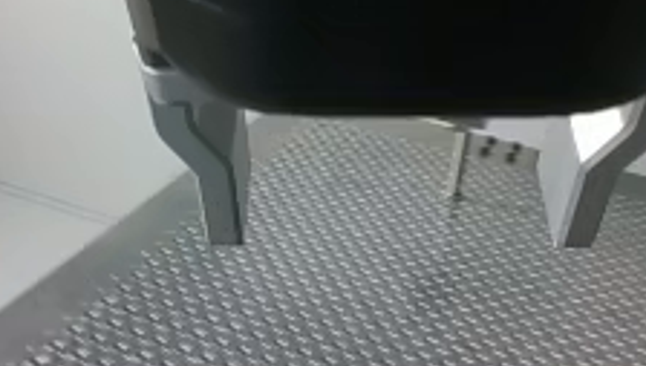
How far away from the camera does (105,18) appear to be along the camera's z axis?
168.8 centimetres

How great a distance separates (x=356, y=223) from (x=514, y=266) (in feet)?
0.492

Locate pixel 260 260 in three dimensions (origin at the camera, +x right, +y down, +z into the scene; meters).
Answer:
(-0.053, 0.067, 0.751)

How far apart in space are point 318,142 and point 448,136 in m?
0.153

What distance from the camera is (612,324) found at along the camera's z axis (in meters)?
0.715

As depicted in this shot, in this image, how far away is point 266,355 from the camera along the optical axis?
0.645 meters

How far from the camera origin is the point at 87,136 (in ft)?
6.017

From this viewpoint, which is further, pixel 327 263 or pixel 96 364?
pixel 327 263

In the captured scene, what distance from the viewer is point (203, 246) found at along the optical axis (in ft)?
2.502

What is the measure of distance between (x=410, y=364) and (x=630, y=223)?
33.0cm

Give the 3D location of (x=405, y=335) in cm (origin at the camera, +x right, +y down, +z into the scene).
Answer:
(6.4, 11.9, 67.9)

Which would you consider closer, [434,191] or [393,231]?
[393,231]

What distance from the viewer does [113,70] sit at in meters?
1.734

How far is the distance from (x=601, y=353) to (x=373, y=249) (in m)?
0.212

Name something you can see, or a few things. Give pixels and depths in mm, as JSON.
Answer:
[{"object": "white cabinet", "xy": [47, 82], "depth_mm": 1817}]

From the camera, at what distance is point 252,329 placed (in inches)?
26.38

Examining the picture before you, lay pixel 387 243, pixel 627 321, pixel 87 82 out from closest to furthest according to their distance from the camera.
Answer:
pixel 627 321 < pixel 387 243 < pixel 87 82

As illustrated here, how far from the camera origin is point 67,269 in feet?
2.345
